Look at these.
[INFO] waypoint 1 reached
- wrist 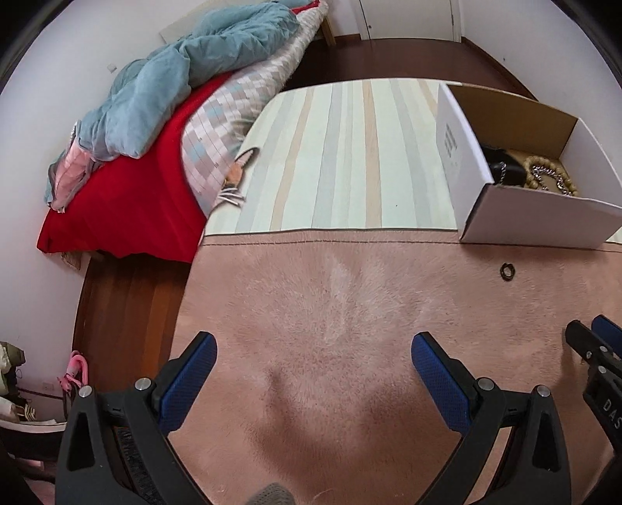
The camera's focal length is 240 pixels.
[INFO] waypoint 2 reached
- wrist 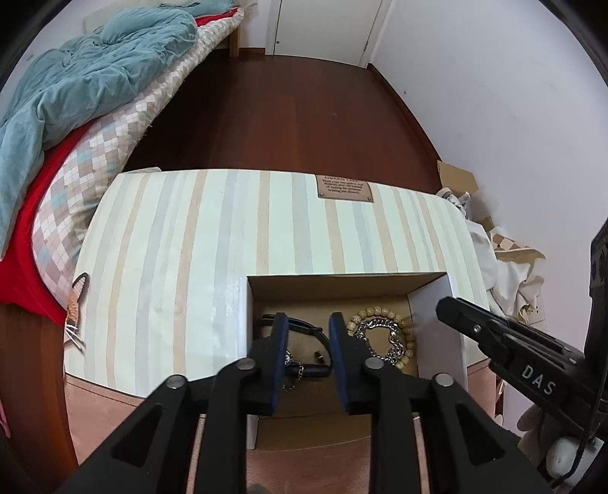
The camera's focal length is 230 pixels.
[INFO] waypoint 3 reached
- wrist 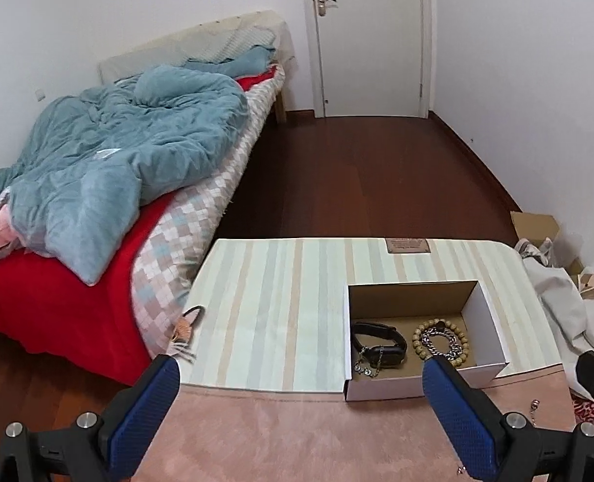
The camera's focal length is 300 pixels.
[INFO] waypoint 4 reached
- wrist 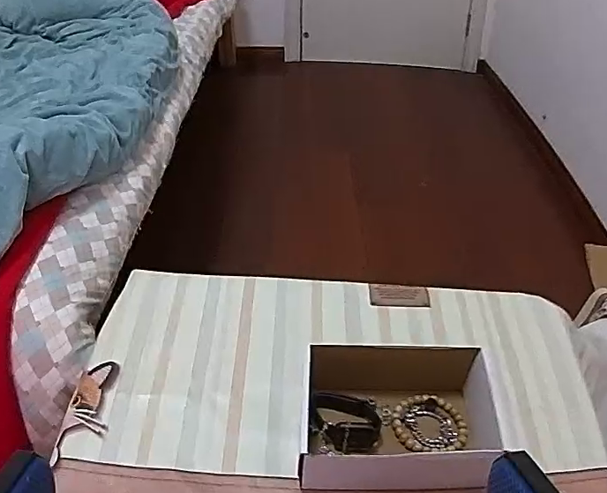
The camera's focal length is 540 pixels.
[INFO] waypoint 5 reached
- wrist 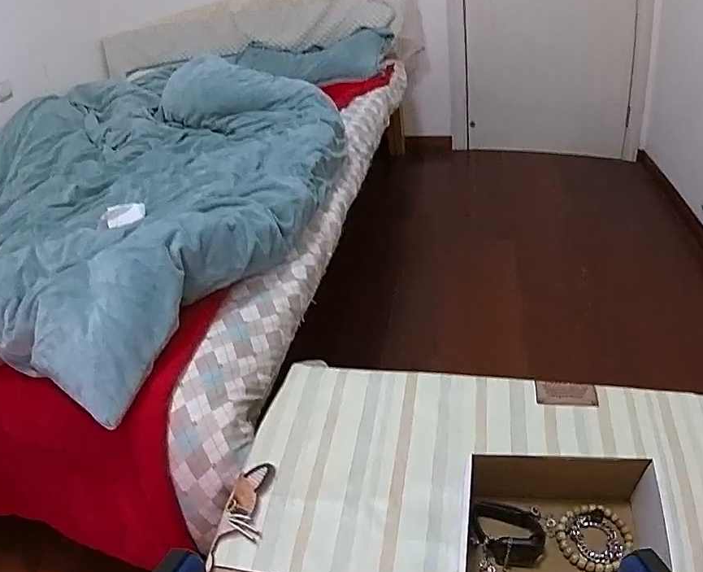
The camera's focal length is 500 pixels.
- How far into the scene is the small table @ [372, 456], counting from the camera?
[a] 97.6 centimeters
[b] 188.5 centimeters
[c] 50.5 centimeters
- [c]
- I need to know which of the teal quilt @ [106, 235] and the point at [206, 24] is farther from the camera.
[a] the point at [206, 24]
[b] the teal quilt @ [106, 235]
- [a]
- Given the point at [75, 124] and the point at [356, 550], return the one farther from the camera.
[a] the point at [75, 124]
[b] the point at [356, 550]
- [a]
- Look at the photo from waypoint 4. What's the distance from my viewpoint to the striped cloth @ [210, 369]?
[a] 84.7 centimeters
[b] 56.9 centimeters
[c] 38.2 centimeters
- [b]
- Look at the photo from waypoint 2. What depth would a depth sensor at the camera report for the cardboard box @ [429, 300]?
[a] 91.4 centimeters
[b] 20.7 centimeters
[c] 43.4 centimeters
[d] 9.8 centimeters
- [b]
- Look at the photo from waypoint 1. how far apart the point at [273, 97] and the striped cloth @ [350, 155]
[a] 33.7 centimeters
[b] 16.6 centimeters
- [a]
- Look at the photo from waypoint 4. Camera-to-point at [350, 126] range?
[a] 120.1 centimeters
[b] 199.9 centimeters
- [b]
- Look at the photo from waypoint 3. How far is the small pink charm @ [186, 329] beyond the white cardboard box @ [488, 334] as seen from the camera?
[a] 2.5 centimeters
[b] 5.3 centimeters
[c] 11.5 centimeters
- [c]
